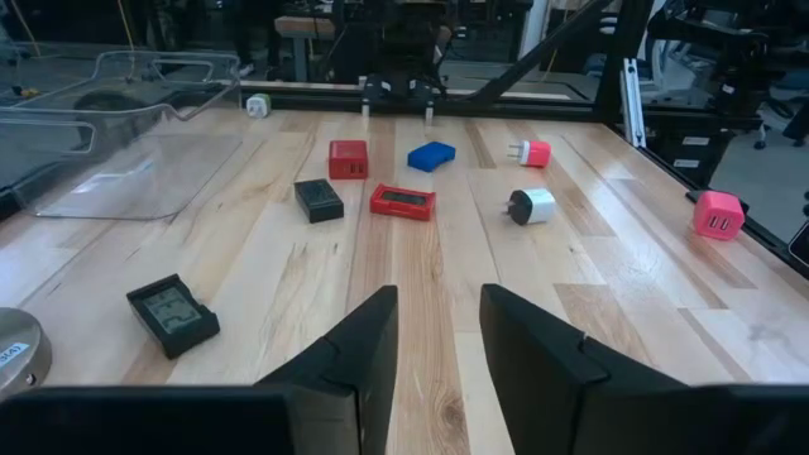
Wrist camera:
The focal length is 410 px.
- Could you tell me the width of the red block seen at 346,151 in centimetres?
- 4.4 centimeters
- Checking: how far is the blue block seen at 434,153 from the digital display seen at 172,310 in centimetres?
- My estimate is 35.1 centimeters.
